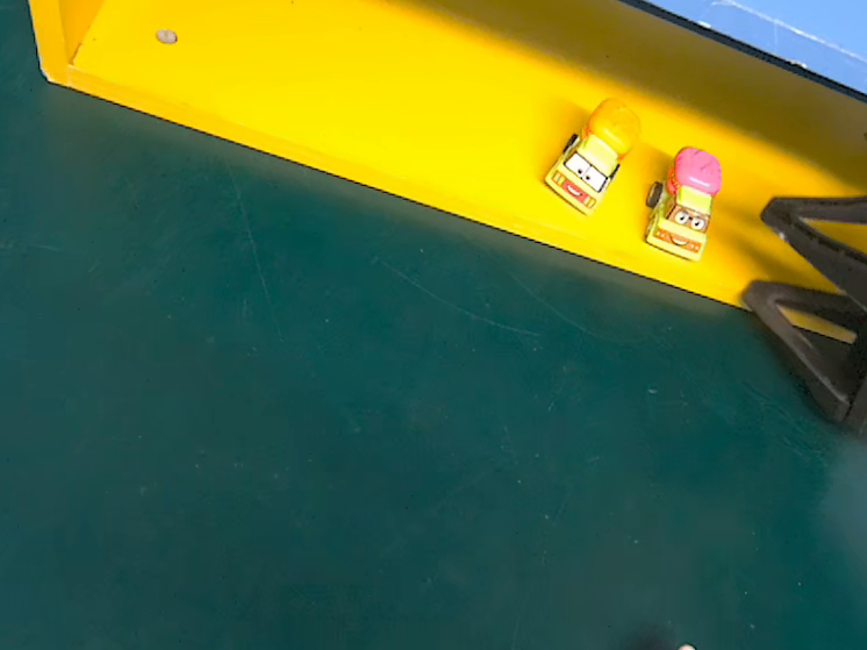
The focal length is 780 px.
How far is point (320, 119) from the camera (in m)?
0.363
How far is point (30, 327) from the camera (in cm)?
29.0
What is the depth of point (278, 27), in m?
0.379
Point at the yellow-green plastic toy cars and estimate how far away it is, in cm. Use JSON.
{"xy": [685, 207], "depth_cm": 38.3}
